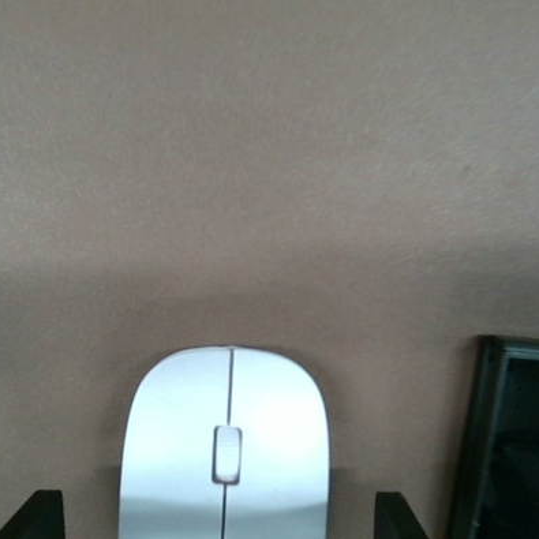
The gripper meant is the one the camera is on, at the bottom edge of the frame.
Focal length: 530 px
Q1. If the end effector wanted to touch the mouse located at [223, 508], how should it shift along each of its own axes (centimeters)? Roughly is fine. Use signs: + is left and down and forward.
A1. 0, -2, -3

